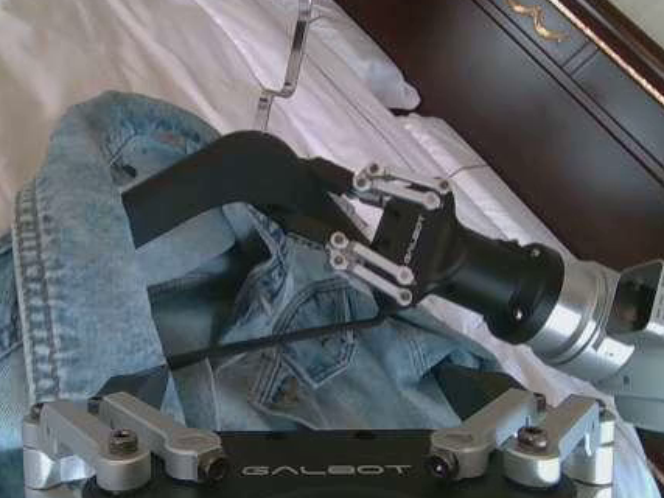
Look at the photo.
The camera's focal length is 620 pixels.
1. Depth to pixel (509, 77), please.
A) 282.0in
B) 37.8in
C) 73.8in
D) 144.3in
C)
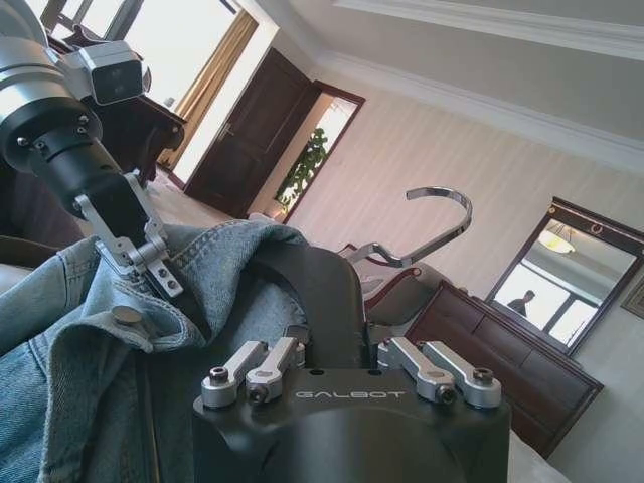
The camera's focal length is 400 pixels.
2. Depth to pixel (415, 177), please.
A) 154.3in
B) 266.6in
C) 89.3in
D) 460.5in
A)
